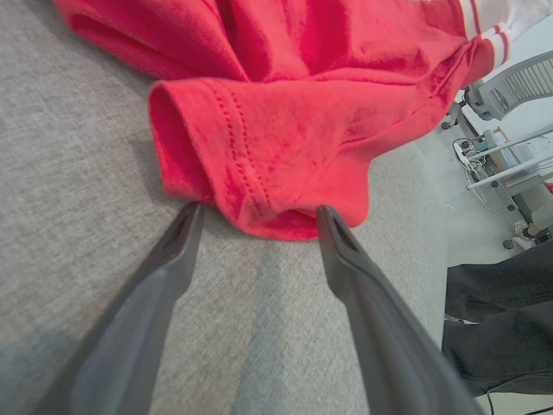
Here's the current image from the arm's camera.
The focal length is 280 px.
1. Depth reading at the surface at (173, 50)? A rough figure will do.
Approximately 103 mm
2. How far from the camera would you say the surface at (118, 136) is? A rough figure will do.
Approximately 94 mm
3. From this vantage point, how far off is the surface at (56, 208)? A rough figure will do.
Approximately 72 mm
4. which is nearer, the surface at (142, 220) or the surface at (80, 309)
The surface at (80, 309)
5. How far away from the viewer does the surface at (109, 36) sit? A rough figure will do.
Approximately 100 mm
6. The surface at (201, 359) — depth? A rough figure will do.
Approximately 86 mm
